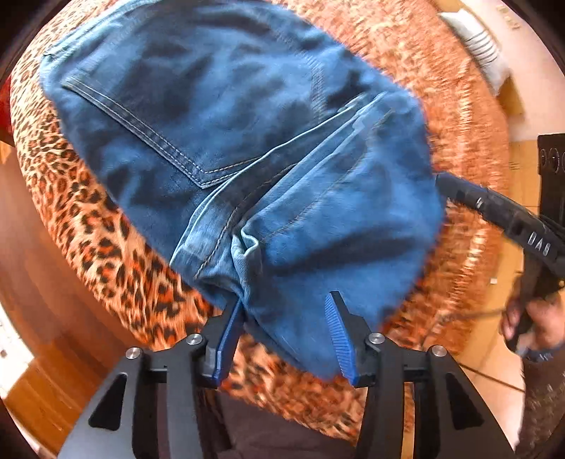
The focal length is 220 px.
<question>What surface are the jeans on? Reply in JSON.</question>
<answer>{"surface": "leopard-print fabric"}</answer>
<question>Checking: how far is the point at x=232, y=190 from my camera right now? Answer in a sentence.</question>
<answer>Measured from the camera, the point at x=232, y=190 is 13.5 cm away.</answer>
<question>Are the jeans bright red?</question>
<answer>No, they are blue.</answer>
<question>Between the point at x=201, y=101 and the point at x=415, y=370, which is at greater depth? Answer in a sentence.</question>
<answer>Given the point at x=201, y=101 and the point at x=415, y=370, the farther one from the lens is the point at x=201, y=101.</answer>
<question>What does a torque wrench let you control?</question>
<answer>How tightly a fastener is turned</answer>
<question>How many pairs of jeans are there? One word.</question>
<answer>One</answer>
